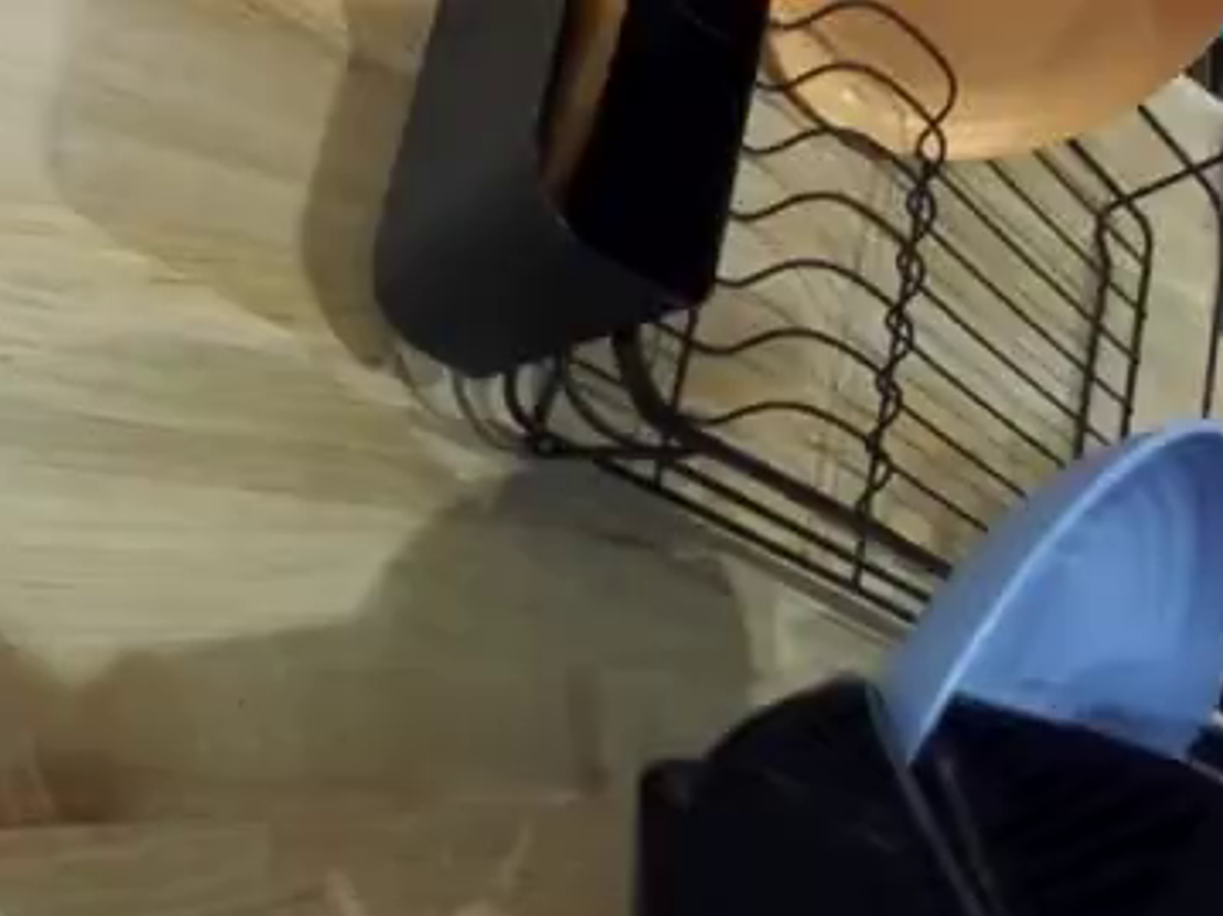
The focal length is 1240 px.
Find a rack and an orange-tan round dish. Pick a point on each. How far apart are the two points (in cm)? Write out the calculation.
Rack: at (897, 372), depth ~ 54.4 cm
Orange-tan round dish: at (1054, 59), depth ~ 50.1 cm
Gap across the image ~ 12.9 cm
Depth gap = 54.4 - 50.1 = 4.3 cm
Straight-line distance = sqrt(gap across the image**2 + depth gap**2) = sqrt(12.9**2 + 4.3**2) = 13.6 cm
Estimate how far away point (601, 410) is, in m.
0.43
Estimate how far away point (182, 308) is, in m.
0.34
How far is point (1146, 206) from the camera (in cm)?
69.8
